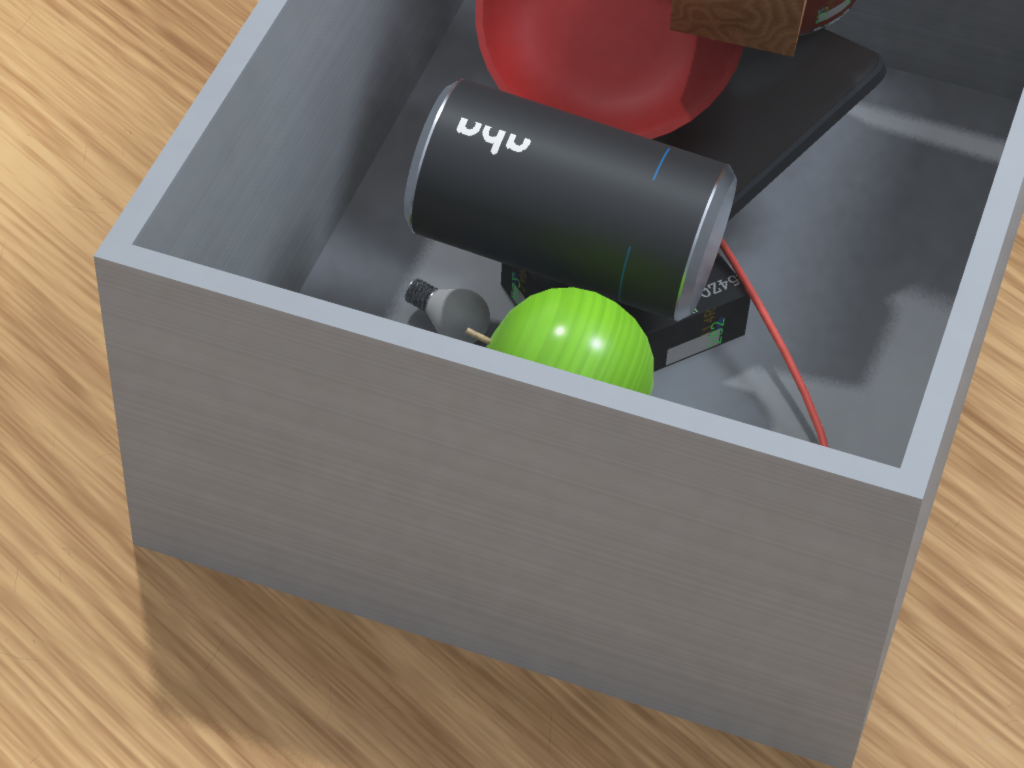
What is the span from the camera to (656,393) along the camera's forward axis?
1055mm

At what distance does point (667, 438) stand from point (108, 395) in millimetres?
311

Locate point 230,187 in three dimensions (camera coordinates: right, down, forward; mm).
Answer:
(-109, -76, 957)

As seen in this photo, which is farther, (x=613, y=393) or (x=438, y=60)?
(x=438, y=60)

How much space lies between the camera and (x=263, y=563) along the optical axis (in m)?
0.974

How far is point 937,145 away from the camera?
116.0 centimetres

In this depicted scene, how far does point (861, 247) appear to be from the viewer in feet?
3.660

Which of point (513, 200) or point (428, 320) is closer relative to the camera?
point (513, 200)

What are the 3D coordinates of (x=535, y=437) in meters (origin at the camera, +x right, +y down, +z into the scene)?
(0.008, 0.019, 0.857)

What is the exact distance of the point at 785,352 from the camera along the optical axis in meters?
1.040

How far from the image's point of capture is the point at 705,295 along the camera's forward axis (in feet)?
3.458

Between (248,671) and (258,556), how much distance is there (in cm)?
4.6

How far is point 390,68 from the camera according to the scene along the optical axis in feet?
3.689

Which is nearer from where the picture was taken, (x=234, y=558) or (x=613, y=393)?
(x=613, y=393)

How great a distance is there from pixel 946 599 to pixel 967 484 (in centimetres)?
6.1

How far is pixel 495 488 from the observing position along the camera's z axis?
2.907 ft

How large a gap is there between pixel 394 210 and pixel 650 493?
30.5 centimetres
